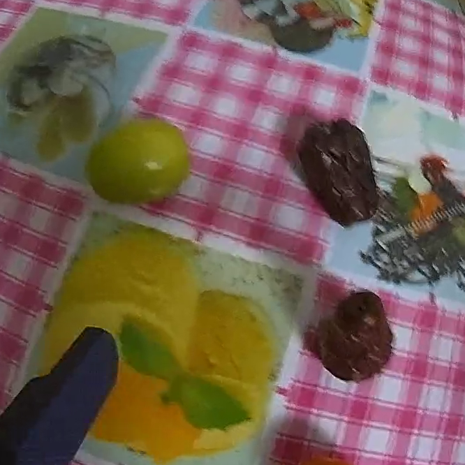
- I need the length of the dark wrinkled fruit seen at (333, 153). (Unit: m) Just the number.
= 0.051
- will need to grip the dark wrinkled fruit seen at (333, 153), how wide is it
(Unit: m) Just the number.
= 0.034
- When you look at this photo, can you tell me which of the two, the chequered cloth seen at (430, 55) or the dark wrinkled fruit seen at (333, 153), is positioned farther away from the camera that took it?
= chequered cloth
